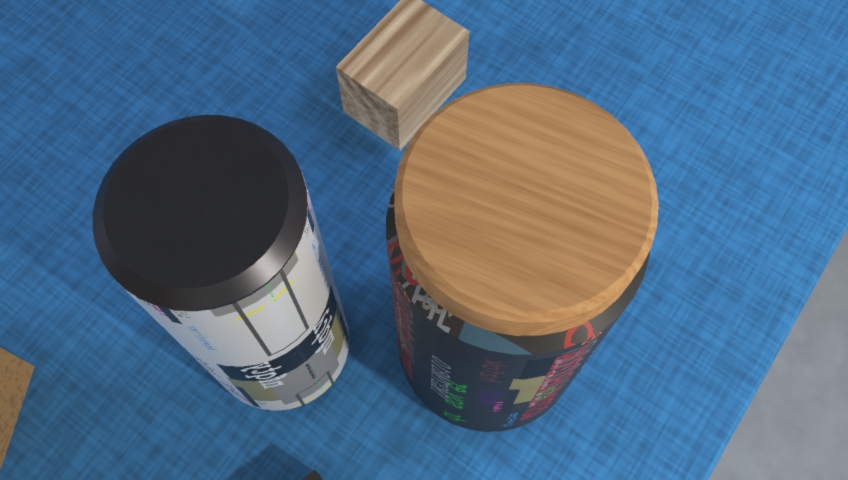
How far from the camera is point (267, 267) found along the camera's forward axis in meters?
0.201

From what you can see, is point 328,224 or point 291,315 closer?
point 291,315

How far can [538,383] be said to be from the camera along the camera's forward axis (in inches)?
9.42

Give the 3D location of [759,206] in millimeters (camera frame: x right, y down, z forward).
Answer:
(140, -14, 351)

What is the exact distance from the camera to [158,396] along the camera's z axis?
0.321 meters

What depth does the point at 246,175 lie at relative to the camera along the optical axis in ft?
0.681

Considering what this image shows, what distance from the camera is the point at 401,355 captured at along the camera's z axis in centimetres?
30.0

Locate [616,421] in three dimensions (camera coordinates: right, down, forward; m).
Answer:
(0.073, 0.068, 0.318)

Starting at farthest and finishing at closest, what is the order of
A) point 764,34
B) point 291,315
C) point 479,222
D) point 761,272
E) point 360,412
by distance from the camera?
1. point 764,34
2. point 761,272
3. point 360,412
4. point 291,315
5. point 479,222

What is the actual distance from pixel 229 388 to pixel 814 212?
0.245m

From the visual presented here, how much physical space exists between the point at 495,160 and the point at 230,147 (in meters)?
0.066

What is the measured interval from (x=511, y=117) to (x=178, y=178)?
8.3 centimetres

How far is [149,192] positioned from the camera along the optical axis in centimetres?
20.6

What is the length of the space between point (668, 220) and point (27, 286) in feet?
0.860

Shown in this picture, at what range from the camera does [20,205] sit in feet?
1.154

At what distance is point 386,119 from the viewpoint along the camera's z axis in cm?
34.4

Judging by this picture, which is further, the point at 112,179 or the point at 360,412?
the point at 360,412

